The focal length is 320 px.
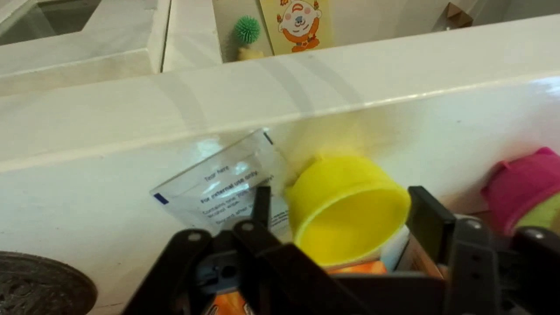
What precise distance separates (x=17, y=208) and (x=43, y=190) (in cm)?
1.7

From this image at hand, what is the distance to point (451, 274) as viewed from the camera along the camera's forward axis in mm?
87

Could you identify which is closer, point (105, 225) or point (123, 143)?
point (123, 143)

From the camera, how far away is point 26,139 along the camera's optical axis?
0.463ft

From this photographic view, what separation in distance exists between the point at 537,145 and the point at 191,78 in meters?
0.211

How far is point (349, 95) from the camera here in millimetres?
156

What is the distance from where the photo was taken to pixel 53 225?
0.509 ft

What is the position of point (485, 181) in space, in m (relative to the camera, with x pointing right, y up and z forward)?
(0.135, -0.014, 0.214)

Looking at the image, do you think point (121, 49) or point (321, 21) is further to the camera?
point (321, 21)

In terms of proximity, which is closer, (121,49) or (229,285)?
(229,285)

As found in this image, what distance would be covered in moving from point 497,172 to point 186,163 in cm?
19.4

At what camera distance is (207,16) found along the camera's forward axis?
0.323 metres

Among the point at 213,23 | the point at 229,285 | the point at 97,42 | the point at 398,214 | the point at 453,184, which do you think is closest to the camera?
the point at 229,285

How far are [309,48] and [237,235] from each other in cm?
47.6

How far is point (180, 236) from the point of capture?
0.371 ft

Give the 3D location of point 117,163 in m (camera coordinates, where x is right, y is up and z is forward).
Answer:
(-0.071, -0.002, 0.139)

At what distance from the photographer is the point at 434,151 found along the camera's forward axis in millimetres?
182

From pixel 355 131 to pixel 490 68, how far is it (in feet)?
0.265

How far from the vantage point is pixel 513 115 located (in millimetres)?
176

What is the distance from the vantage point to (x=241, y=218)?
7.17 inches

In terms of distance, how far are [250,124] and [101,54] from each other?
0.466 feet

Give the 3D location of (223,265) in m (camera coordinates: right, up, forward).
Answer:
(-0.021, -0.037, 0.114)

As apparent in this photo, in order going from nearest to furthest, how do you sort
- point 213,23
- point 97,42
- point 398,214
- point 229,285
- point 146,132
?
point 229,285
point 146,132
point 398,214
point 97,42
point 213,23
